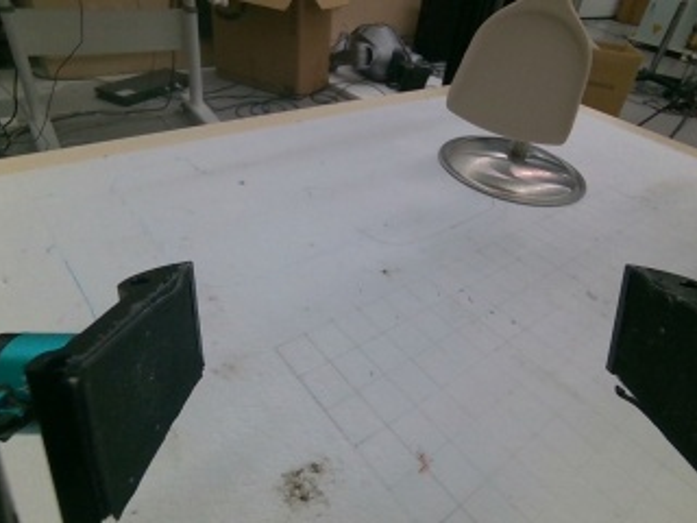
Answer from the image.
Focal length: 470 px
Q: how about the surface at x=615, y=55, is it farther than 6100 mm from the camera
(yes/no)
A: no
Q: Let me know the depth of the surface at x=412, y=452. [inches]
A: 8.7 in
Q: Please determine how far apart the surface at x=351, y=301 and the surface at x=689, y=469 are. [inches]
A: 7.7 in
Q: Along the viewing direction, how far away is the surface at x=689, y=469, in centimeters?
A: 22.8 cm
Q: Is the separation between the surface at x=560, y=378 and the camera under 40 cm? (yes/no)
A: yes
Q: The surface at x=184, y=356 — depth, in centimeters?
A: 7.9 cm
